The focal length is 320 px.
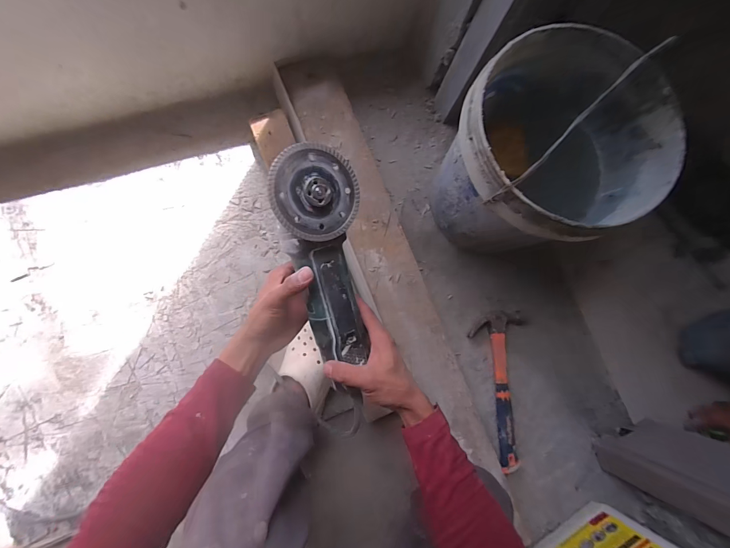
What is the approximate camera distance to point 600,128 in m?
0.561

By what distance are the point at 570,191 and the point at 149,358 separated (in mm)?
869

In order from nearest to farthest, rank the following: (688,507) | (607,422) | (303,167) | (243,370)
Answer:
(303,167) < (243,370) < (688,507) < (607,422)

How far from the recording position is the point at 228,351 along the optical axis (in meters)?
0.377

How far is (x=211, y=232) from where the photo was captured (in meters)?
0.669

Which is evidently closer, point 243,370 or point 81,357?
point 243,370

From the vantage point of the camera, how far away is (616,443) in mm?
687

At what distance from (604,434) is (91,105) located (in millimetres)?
1252

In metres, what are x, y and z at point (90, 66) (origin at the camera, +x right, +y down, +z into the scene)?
(-0.463, -0.350, 0.546)

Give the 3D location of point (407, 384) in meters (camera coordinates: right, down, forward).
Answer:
(0.050, 0.131, 0.383)

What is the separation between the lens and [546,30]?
0.449 m

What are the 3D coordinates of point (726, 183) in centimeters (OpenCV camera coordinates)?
(85.9, -21.6, 76.8)

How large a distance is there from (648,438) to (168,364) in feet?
3.234

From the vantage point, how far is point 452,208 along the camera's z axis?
0.619 metres

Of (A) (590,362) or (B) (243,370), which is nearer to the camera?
(B) (243,370)

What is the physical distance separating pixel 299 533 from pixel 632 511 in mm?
773

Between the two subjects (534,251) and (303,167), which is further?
(534,251)

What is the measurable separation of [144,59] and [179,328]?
495mm

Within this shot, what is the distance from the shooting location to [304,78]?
683 millimetres

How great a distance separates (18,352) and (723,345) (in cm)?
134.3

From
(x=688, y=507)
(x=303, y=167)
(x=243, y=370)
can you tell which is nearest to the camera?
(x=303, y=167)

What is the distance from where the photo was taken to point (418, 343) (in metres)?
0.649

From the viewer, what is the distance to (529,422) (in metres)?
0.716
